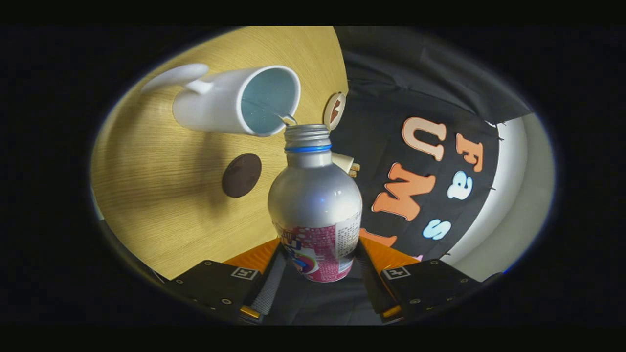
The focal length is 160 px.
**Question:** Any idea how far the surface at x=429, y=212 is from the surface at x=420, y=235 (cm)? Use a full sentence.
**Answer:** The direct distance between the surface at x=429, y=212 and the surface at x=420, y=235 works out to 16.8 cm.

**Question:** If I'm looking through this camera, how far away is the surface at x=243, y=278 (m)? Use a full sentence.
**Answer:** The z-distance from the camera to the surface at x=243, y=278 is 0.061 m.

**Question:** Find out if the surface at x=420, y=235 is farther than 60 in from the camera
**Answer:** no

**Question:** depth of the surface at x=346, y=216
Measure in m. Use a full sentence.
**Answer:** Along the camera's viewing axis, the surface at x=346, y=216 is 0.099 m out.

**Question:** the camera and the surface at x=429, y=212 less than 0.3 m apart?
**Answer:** no

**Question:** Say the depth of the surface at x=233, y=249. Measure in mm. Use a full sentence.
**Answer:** The surface at x=233, y=249 lies at roughly 332 mm from the camera.

